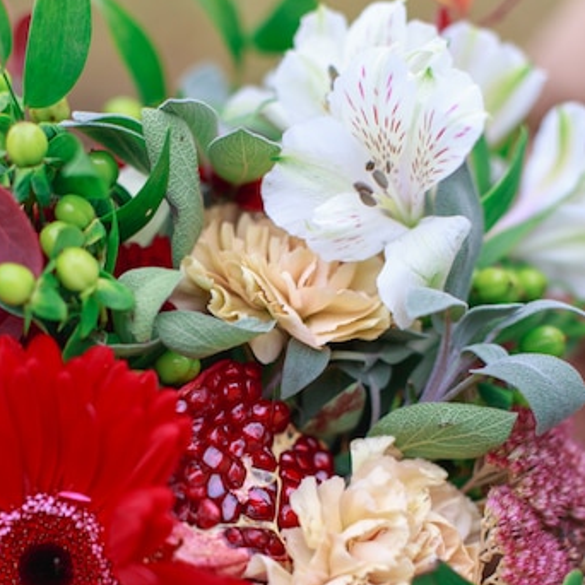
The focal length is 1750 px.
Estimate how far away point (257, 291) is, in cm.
41.4
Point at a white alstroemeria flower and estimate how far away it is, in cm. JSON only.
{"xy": [375, 158], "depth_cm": 42.0}
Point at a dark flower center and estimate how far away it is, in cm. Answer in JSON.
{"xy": [48, 575], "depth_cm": 40.4}
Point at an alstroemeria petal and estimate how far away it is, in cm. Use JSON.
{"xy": [419, 262], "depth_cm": 40.8}
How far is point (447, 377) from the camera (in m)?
0.42
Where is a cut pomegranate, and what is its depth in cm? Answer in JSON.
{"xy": [242, 459], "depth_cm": 40.3}
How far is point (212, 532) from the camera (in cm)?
39.4
